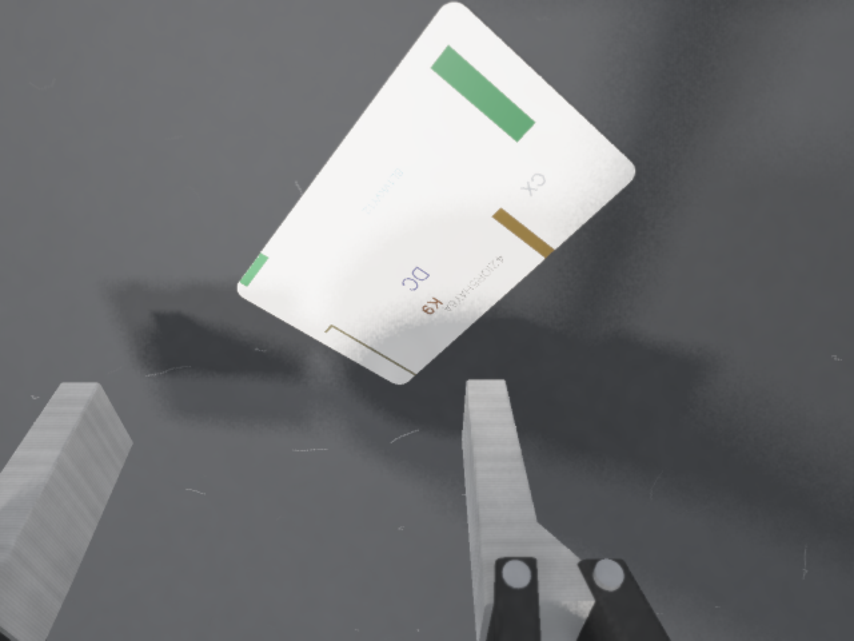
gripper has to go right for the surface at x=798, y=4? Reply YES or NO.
YES
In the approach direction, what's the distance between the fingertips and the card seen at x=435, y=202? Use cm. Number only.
2.9
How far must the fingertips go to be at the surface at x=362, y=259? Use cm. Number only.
4.0
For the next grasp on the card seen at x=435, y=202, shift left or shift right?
right
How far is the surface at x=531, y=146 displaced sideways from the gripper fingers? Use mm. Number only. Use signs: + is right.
54
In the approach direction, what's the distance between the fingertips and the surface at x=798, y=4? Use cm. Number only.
3.0
